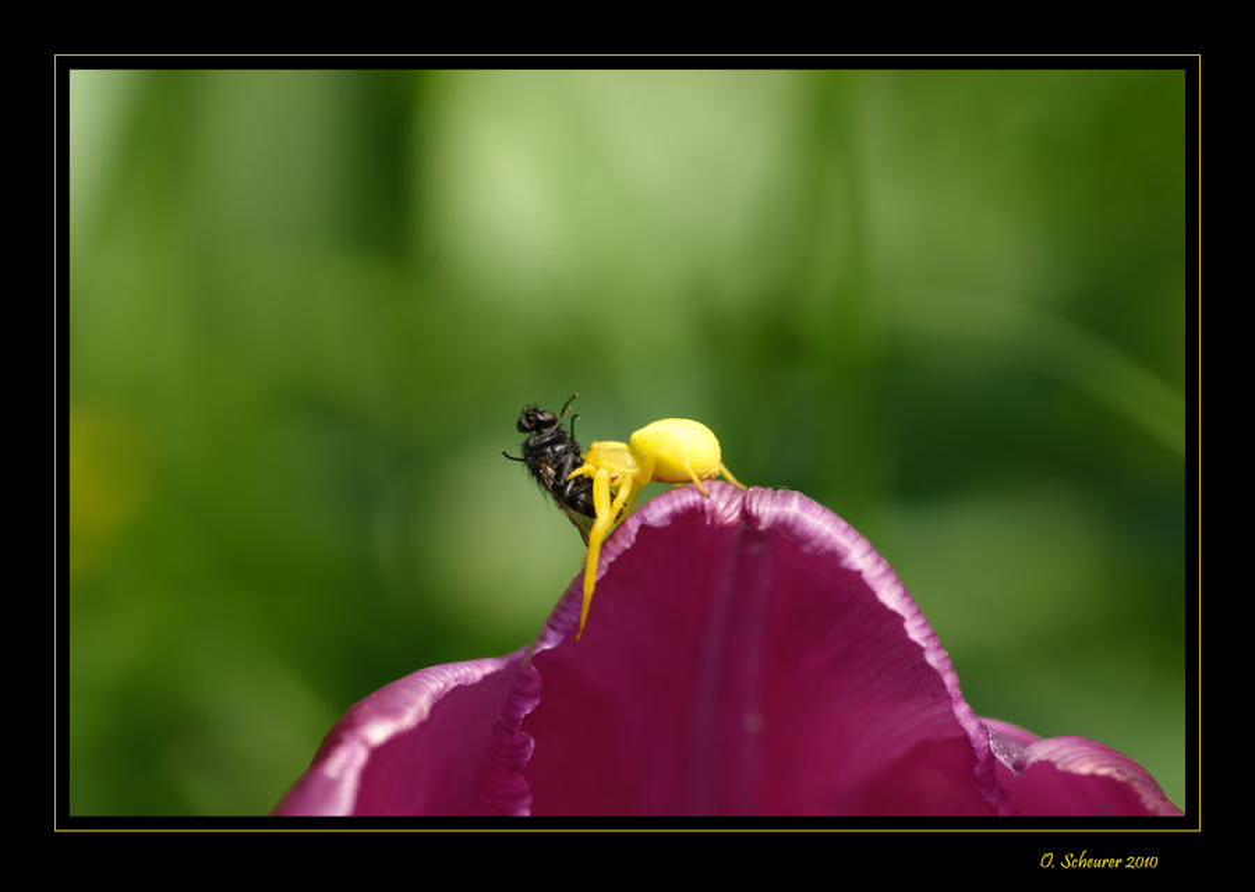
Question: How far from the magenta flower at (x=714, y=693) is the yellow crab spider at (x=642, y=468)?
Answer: That's roughly 0.015m.

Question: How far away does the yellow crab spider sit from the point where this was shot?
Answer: About 0.087m from the camera.

